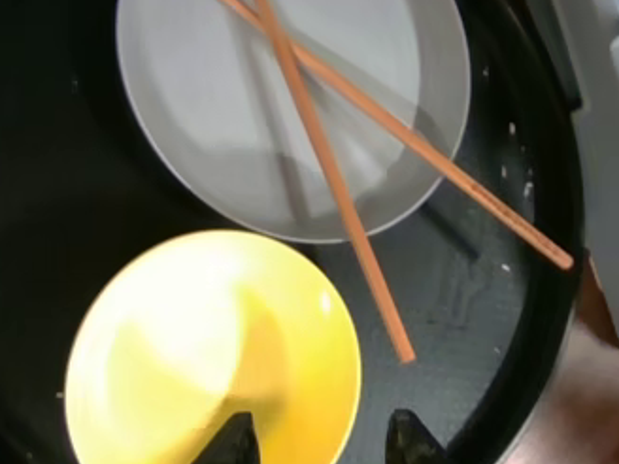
Pixel (552, 102) is at a depth of 367 mm.
In camera coordinates, pixel (259, 429) has a depth of 292 mm.
The photo places pixel (429, 276) at a depth of 343 mm.
Judging by eye, pixel (389, 268) is 334 mm from the camera.
The 3D distance between pixel (527, 459) and pixel (259, 429) comes to 179 mm.
The scene depth at pixel (527, 459) is 368 mm.
Of pixel (521, 74) and pixel (44, 114), the camera is closer to pixel (44, 114).
The estimated distance from pixel (521, 74) to pixel (389, 268) is 149 mm.
